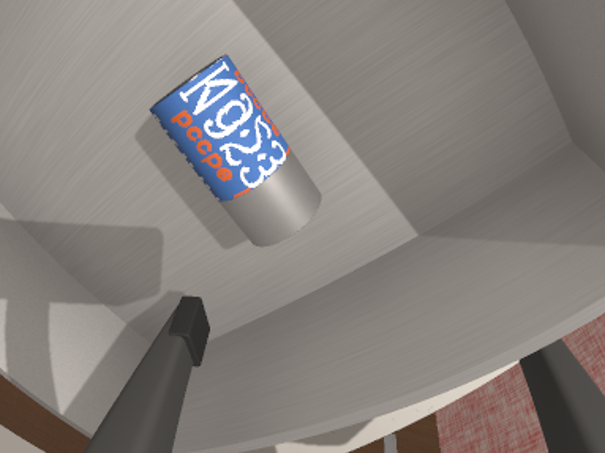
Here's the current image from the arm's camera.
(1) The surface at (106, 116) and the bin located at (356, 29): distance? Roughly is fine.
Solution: The bin located at (356, 29) lies at a distance from the surface at (106, 116) of about 3 in.
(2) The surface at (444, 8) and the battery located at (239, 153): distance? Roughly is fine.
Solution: The battery located at (239, 153) lies at a distance from the surface at (444, 8) of about 3 in.
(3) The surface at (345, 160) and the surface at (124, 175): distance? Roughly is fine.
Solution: The surface at (124, 175) lies at a distance from the surface at (345, 160) of about 3 in.
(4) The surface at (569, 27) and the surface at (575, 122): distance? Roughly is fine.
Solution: The surface at (575, 122) lies at a distance from the surface at (569, 27) of about 2 in.
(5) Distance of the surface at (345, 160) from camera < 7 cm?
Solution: no
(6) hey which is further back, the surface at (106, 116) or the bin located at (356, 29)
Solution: Between the surface at (106, 116) and the bin located at (356, 29), the greater distance from the camera belongs to the surface at (106, 116).
